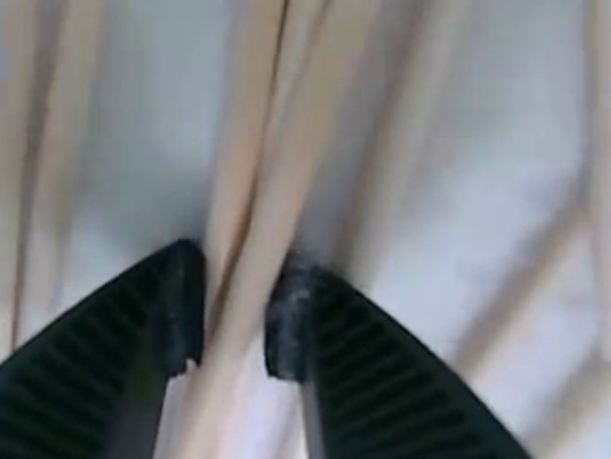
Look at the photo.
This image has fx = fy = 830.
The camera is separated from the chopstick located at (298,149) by 4.6 inches.
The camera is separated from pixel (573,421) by 5.8 inches.
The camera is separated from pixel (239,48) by 4.3 inches.
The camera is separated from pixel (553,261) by 5.2 inches.
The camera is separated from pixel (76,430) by 3.7 inches.
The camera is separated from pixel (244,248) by 4.9 inches.
